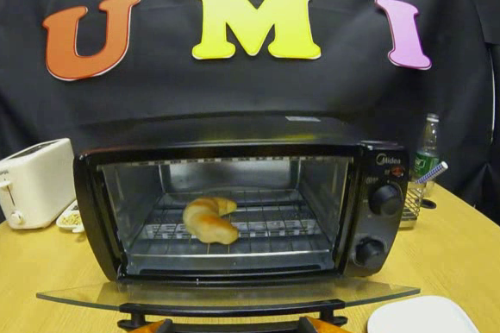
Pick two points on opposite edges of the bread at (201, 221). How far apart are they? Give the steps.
Actual size ~ 5.5 cm
Edges: (183, 221), (230, 221)
Size in the image = 230 - 183 = 47 px
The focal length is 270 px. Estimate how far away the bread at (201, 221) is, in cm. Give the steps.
Distance from the camera = focal length * actual size / size in the image = 270 * 5.5 / 47 = 31.6 cm
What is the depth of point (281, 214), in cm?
38.3
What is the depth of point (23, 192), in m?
0.37
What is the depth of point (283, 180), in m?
0.45
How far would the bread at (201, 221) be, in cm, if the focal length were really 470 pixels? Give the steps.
Distance from the camera = focal length * actual size / size in the image = 470 * 5.5 / 47 = 55.0 cm
